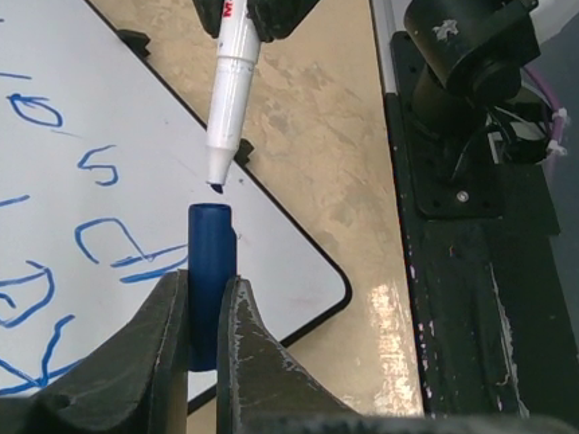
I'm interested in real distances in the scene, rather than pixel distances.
Measured point to point, pixel column 225, row 169 and pixel column 136, row 2 are fifty centimetres apart.
The distance from the camera to pixel column 448, row 3 is forty centimetres.
Relative to the camera, pixel column 225, row 169 sits at a depth of thirteen centimetres.
Pixel column 253, row 43 appears at a camera distance of thirteen centimetres.
Relative to the camera, pixel column 339, row 367 sits at a depth of forty-two centimetres.
distance from pixel column 448, row 3 to pixel column 6, row 208 is roughly thirty-two centimetres
The distance between the lens and pixel column 570, row 231 is forty-eight centimetres.
The range from the camera to pixel column 136, row 2 is fifty-seven centimetres.
